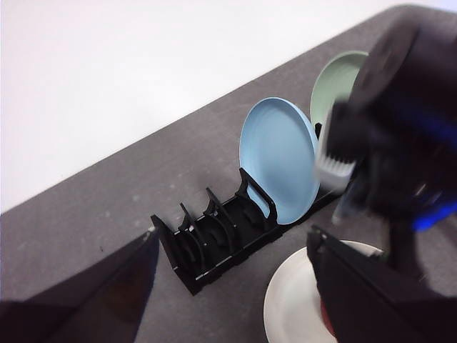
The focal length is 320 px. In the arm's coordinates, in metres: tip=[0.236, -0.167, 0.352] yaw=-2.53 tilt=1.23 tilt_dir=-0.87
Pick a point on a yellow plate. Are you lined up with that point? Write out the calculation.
Yellow plate: at (289, 308)
Where the gripper would land if lowered straight down: below the picture
Error right in the picture ≈ -0.008 m
Error up in the picture ≈ 0.134 m
Picture right, in the arm's axes = (cos(yaw), sin(yaw)) = (cos(-2.53), sin(-2.53)) = (-0.819, -0.574)
Picture up, in the arm's axes = (-sin(yaw), cos(yaw)) = (0.574, -0.819)
Move = error right × picture right + error up × picture up = -0.008 × (-0.819, -0.574) + 0.134 × (0.574, -0.819) = (0.083, -0.105) m
New position = tip + move = (0.236, -0.167) + (0.083, -0.105) = (0.319, -0.272) m
Length of the move = √(0.083² + (-0.105)²) = 0.134 m
Lined up (within 0.02 m)? 0.134 ≥ 0.02, so no
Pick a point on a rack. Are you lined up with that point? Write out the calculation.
Rack: at (215, 236)
Where the gripper would land if lowered straight down: below the picture
Error right in the picture ≈ -0.116 m
Error up in the picture ≈ 0.266 m
Picture right, in the arm's axes = (cos(yaw), sin(yaw)) = (cos(-2.53), sin(-2.53)) = (-0.819, -0.574)
Picture up, in the arm's axes = (-sin(yaw), cos(yaw)) = (0.574, -0.819)
Move = error right × picture right + error up × picture up = -0.116 × (-0.819, -0.574) + 0.266 × (0.574, -0.819) = (0.248, -0.151) m
New position = tip + move = (0.236, -0.167) + (0.248, -0.151) = (0.484, -0.318) m
Length of the move = √(0.248² + (-0.151)²) = 0.290 m
Lined up (within 0.02 m)? 0.290 ≥ 0.02, so no
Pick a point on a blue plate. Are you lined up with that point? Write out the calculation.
Blue plate: at (280, 159)
Where the gripper would land if lowered straight down: below the picture
Error right in the picture ≈ 0.018 m
Error up in the picture ≈ 0.342 m
Picture right, in the arm's axes = (cos(yaw), sin(yaw)) = (cos(-2.53), sin(-2.53)) = (-0.819, -0.574)
Picture up, in the arm's axes = (-sin(yaw), cos(yaw)) = (0.574, -0.819)
Move = error right × picture right + error up × picture up = 0.018 × (-0.819, -0.574) + 0.342 × (0.574, -0.819) = (0.182, -0.290) m
New position = tip + move = (0.236, -0.167) + (0.182, -0.290) = (0.418, -0.457) m
Length of the move = √(0.182² + (-0.290)²) = 0.342 m
Lined up (within 0.02 m)? 0.342 ≥ 0.02, so no
